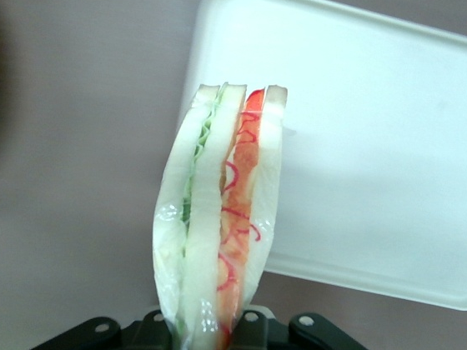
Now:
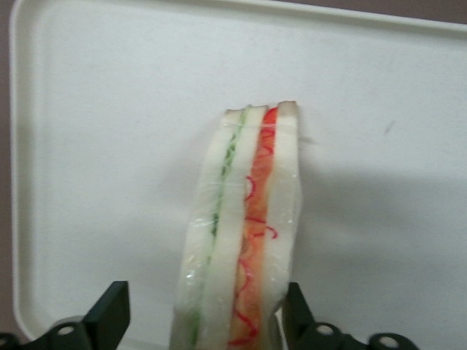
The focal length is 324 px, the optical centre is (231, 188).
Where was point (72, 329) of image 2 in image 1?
on the gripper
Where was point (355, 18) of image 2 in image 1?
[436, 34]
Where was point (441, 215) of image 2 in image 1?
[466, 163]
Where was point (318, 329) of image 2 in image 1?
on the gripper
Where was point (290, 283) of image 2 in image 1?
on the gripper
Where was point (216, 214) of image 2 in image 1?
moved
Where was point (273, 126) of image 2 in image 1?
moved
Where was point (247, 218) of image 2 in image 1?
moved
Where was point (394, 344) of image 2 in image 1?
on the gripper
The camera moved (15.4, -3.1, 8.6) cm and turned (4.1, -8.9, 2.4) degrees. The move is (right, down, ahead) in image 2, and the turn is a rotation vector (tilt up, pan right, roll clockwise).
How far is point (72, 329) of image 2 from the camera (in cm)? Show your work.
In image 1: it moves with the camera, so can't triangulate
Depth ≈ 11.0 cm
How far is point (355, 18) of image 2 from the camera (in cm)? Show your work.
In image 1: (436, 34)
Lens distortion: small
Corrected for the turn = (436, 34) rotated by (-4.1, 8.9, -2.4) degrees = (499, 35)
Disparity in x = 499 - 355 = 144 px
Pixels from centre = 499 - 231 = 268 px
Depth = (focal length · move right - pixels from centre · move ahead) / disparity = (324 · 15.4 - 268 · 8.6) / 144 = (4989.6 - 2304.8) / 144 = 2684.8 / 144 = 18.6 cm
